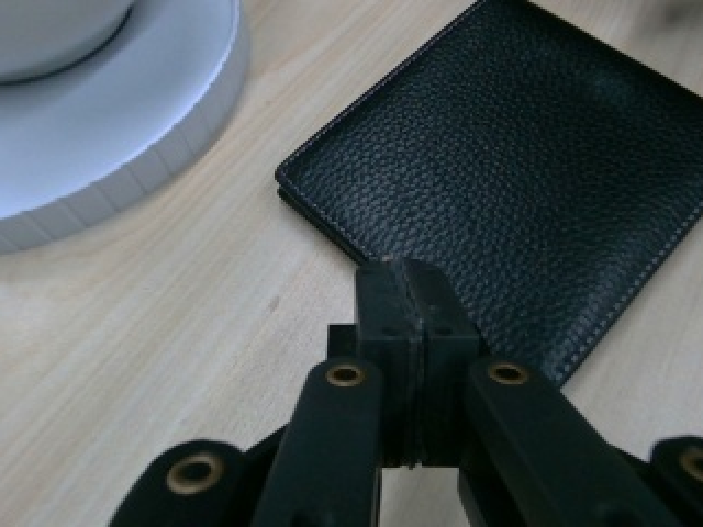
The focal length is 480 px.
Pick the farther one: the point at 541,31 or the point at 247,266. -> point at 541,31
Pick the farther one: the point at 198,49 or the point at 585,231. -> point at 198,49
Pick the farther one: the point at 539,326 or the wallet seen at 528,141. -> wallet seen at 528,141
